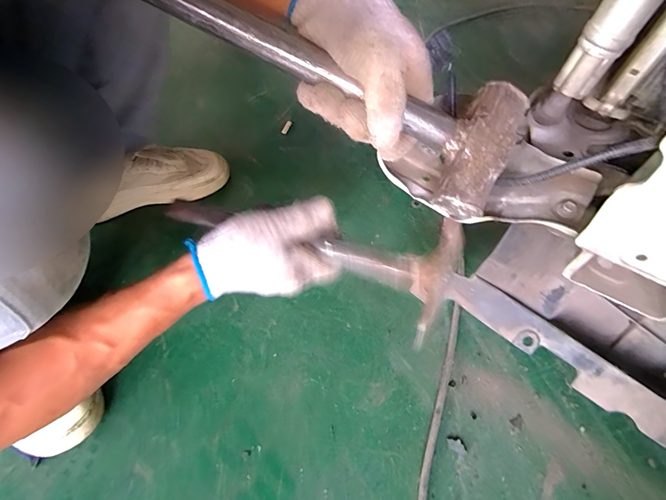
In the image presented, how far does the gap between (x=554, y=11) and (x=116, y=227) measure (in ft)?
4.33

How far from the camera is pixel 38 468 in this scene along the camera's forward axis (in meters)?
0.42

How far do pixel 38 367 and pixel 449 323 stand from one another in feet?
1.58

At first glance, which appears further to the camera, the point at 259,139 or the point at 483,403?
the point at 259,139

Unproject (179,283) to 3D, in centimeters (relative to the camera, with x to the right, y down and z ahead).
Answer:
(-13.0, 2.9, 30.5)

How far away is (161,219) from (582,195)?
1.917ft

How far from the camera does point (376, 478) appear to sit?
17.20 inches

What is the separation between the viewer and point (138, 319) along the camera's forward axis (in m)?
0.30

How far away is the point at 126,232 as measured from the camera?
58.5 cm

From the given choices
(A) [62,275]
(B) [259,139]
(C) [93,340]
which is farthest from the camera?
(B) [259,139]

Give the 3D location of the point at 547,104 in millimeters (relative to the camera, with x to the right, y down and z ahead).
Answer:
(224, -152, 377)

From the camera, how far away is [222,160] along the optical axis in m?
0.65

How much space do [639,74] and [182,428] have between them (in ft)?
1.98

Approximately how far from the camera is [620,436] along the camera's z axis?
47.6 cm

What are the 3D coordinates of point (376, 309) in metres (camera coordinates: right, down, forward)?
(0.067, 0.092, 0.555)

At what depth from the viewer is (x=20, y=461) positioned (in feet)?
1.38

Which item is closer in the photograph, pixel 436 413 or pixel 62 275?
pixel 62 275

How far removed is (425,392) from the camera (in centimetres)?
49.1

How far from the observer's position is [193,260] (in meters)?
0.31

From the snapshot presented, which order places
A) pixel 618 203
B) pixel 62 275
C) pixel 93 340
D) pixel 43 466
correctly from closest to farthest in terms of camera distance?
pixel 62 275 < pixel 618 203 < pixel 93 340 < pixel 43 466

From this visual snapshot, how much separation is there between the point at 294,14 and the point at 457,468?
0.51 metres

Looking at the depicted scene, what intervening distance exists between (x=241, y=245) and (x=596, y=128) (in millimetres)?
397
